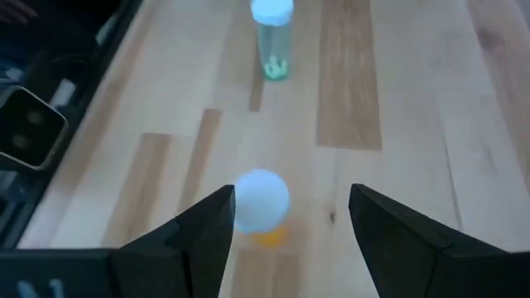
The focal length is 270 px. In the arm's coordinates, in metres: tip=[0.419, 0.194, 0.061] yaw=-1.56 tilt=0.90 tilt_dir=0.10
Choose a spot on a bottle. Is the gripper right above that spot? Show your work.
Bottle: at (275, 60)
Where the gripper would land: (296, 234)
Offset right in the picture ≈ -0.011 m
Offset up in the picture ≈ 0.126 m
Picture right, in the arm's axes = (cos(yaw), sin(yaw)) = (cos(-1.56), sin(-1.56)) = (0.011, -1.000)
Picture up, in the arm's axes = (-sin(yaw), cos(yaw)) = (1.000, 0.011)
Move = offset right * picture right + offset up * picture up = -0.011 * (0.011, -1.000) + 0.126 * (1.000, 0.011) = (0.126, 0.012) m
Target = tip + move = (0.419, 0.194) + (0.126, 0.012) = (0.545, 0.206) m
Distance to move = sqrt(0.126^2 + 0.012^2) = 0.127 m
Lined up (within 0.02 m)? 0.127 >= 0.02, so no
